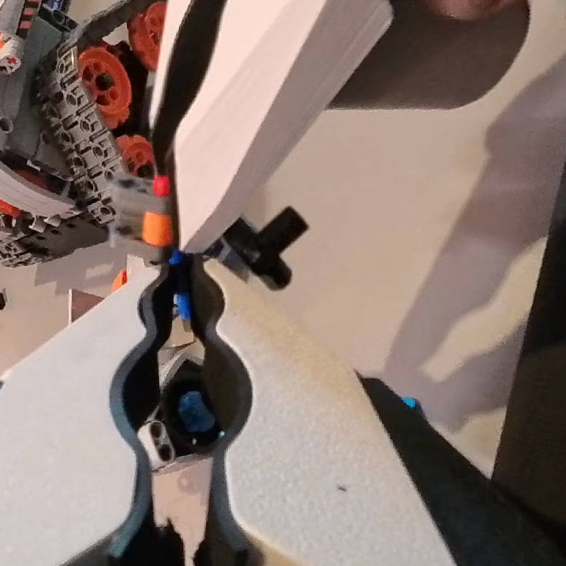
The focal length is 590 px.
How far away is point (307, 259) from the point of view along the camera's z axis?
237 mm

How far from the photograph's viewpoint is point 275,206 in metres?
0.26

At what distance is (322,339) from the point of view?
0.22m

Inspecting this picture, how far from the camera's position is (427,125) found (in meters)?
0.22

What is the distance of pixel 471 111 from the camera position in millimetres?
214

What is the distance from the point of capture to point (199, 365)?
0.22 meters

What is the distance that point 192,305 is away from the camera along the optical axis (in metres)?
0.12
